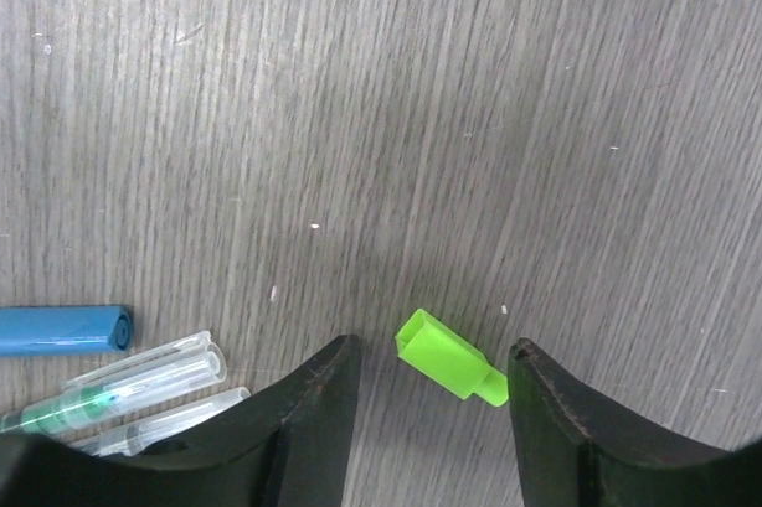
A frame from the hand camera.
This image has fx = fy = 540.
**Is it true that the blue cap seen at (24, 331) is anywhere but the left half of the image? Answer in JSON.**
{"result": "no"}

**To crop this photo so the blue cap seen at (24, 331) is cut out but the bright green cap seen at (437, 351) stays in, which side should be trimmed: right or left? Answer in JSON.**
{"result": "left"}

